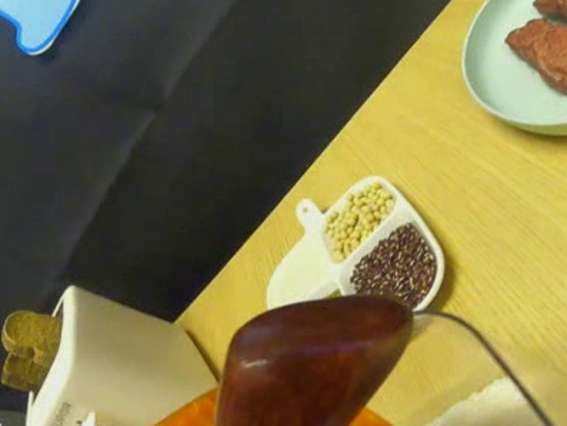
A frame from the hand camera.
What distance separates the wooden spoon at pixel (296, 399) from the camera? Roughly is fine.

7 centimeters.

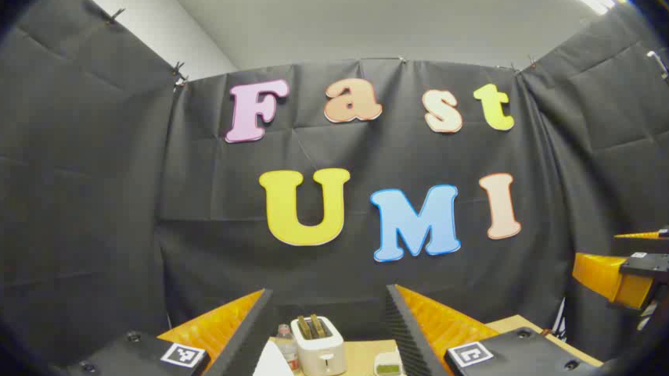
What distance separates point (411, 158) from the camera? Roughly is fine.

103 centimeters.

